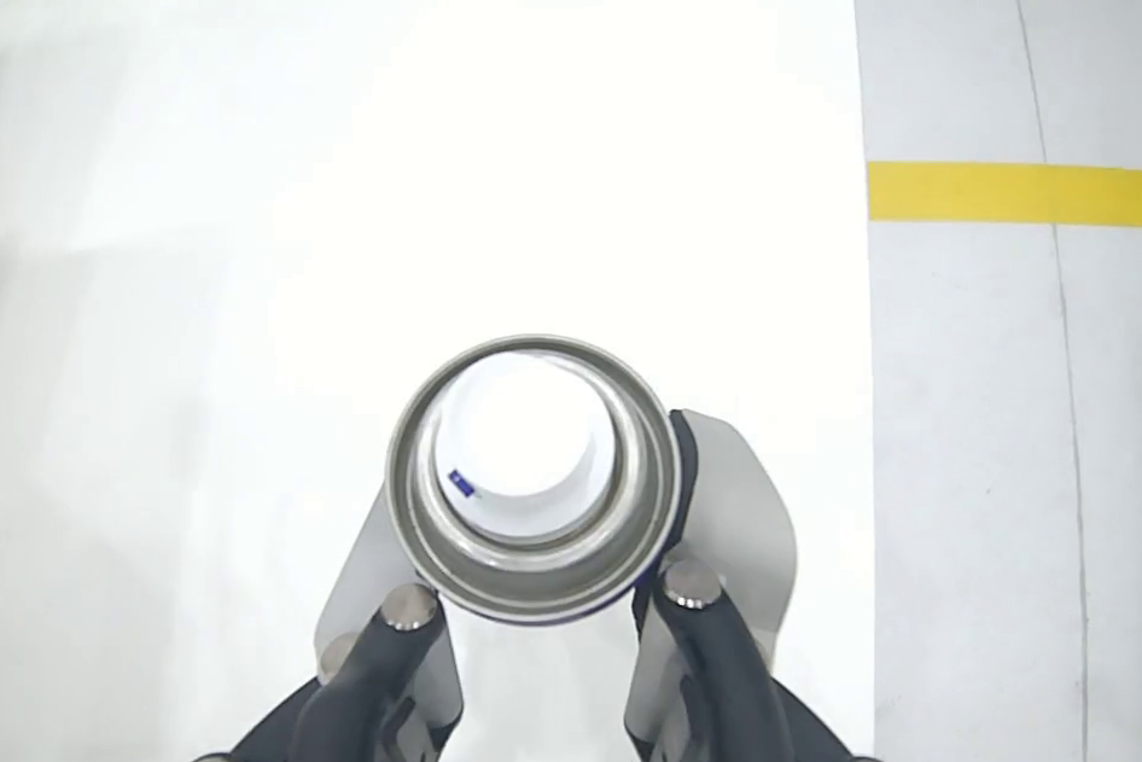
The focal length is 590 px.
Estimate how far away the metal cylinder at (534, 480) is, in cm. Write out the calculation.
Real span ~ 4.6 cm
Edge pixels: (386, 480), (680, 480)
Span in the image = 680 - 386 = 294 px
Depth = focal length * real span / span in the image = 590 * 4.6 / 294 = 9.2 cm
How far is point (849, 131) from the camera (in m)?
0.218
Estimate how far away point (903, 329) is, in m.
0.791
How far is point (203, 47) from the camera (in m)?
0.262
